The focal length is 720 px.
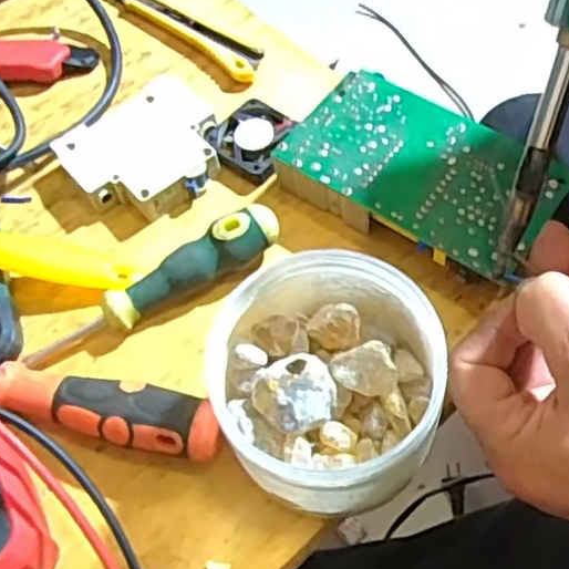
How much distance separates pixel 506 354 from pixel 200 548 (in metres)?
0.140

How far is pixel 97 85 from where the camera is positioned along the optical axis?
1.350ft

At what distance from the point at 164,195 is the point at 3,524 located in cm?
16.0

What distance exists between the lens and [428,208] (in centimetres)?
31.3

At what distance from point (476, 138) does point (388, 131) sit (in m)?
0.042

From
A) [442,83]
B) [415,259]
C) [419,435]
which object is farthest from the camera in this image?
[442,83]

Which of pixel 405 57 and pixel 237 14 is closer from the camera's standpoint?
pixel 237 14

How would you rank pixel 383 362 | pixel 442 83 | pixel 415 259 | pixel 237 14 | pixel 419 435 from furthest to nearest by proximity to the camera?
pixel 442 83 → pixel 237 14 → pixel 415 259 → pixel 383 362 → pixel 419 435

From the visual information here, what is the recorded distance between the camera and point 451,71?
1.155m

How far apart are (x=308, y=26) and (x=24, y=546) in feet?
3.551

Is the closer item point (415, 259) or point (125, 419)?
point (125, 419)

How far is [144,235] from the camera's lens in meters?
0.358

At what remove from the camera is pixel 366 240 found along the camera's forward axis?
34.1 cm

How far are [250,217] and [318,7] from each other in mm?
984

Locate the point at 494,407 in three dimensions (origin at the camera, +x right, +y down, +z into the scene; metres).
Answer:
(0.078, 0.046, 0.265)

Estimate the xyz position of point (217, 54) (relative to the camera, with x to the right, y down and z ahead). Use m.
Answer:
(-0.038, -0.131, 0.403)

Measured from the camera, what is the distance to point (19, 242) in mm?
335

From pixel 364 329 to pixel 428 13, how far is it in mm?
1023

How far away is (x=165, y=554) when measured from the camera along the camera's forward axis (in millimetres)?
282

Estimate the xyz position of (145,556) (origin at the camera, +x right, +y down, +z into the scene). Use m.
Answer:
(-0.052, 0.102, 0.283)

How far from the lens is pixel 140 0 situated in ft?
1.419

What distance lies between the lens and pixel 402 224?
1.025 feet

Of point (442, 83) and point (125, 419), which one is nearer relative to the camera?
point (125, 419)
